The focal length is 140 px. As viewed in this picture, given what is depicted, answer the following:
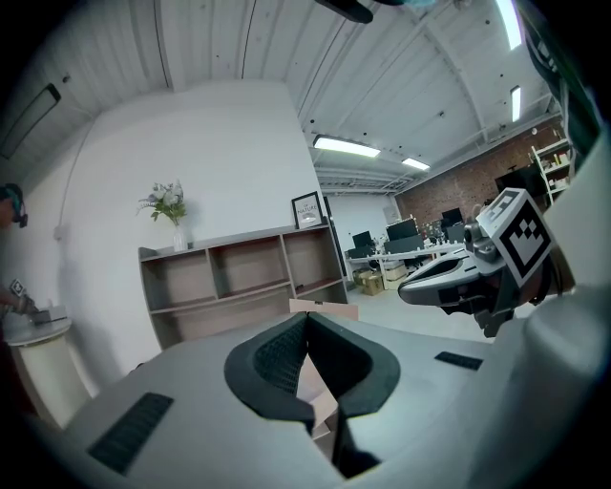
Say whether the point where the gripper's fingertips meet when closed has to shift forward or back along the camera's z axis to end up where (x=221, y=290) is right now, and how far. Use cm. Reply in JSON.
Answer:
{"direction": "forward", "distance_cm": 47.1}

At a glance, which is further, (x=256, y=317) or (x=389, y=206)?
(x=389, y=206)

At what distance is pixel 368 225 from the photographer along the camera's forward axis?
4.763m

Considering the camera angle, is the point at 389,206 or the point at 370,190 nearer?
the point at 370,190

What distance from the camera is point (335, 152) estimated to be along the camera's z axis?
2.637 m

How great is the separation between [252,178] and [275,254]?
47.4 centimetres

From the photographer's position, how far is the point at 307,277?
31.50 inches

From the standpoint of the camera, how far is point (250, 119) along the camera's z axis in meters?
0.852

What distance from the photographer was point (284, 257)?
646mm

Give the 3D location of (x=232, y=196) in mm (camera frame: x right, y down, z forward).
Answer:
(-401, -261, 732)

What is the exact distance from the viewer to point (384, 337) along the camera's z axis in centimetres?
6.5

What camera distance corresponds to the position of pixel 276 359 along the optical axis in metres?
0.068

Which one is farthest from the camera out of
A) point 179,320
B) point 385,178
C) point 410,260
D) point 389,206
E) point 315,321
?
point 389,206

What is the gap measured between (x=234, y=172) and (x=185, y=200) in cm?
31.7

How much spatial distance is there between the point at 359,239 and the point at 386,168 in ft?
7.473

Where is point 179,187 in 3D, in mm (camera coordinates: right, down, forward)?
(-568, -252, 509)

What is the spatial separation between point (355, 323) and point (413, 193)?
6688 millimetres

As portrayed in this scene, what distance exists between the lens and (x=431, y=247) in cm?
195.6

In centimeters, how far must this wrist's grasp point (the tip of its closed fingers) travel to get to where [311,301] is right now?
46.9

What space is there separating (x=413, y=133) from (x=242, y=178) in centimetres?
371.7

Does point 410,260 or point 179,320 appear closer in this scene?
point 179,320

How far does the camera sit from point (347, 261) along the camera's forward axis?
4429 millimetres

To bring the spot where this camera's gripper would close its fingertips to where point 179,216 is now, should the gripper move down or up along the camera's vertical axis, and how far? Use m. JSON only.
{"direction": "up", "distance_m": 0.178}

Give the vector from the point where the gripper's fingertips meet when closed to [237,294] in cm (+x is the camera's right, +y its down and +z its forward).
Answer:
(-29.1, 16.1, 44.6)

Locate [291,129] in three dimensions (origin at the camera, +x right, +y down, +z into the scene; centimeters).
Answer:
(-10.5, -90.0, 96.8)

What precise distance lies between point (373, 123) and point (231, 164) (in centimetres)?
266.8

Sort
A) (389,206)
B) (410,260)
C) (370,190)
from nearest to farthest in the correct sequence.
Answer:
(410,260) → (370,190) → (389,206)
